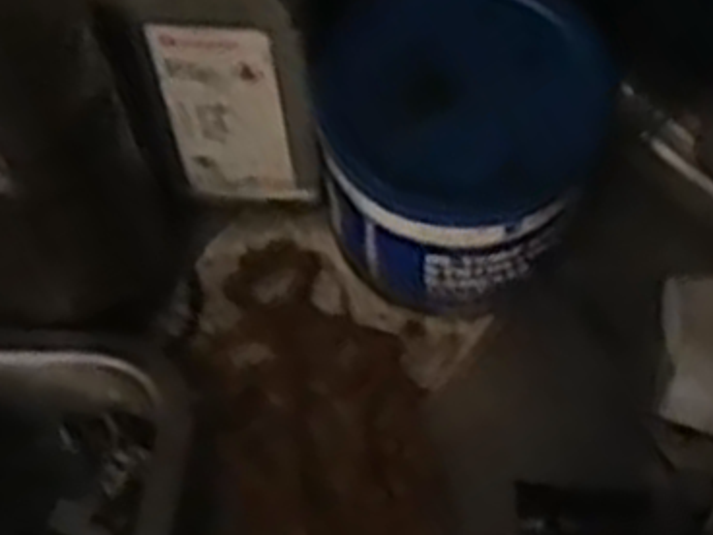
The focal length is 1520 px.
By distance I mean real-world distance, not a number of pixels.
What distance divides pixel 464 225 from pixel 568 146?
0.05 meters

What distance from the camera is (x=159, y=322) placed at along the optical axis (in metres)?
0.61

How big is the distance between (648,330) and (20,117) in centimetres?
26.0

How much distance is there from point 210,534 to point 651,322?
0.19 metres

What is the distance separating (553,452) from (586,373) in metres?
0.03

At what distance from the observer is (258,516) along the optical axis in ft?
1.88

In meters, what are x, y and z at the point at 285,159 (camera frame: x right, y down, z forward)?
(-0.027, -0.041, 0.597)

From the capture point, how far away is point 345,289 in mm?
607

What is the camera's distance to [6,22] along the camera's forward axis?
1.474 ft

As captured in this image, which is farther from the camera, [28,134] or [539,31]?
[539,31]

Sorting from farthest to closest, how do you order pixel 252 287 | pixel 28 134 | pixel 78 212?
1. pixel 252 287
2. pixel 78 212
3. pixel 28 134

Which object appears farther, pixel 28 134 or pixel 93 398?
pixel 93 398

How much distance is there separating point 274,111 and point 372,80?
3.9 cm

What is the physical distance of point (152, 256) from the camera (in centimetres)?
60.1

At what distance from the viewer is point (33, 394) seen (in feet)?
1.84

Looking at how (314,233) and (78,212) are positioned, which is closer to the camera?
(78,212)

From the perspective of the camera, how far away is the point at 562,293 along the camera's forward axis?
1.966 feet

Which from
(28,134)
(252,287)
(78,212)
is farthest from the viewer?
(252,287)

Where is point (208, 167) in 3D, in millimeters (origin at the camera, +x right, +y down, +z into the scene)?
(-57, -38, 603)

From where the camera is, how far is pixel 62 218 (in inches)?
21.06

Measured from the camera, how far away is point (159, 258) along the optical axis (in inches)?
23.84

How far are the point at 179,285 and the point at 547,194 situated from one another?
16.0 centimetres

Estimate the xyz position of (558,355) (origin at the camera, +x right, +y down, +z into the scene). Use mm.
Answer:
(79, 34, 594)
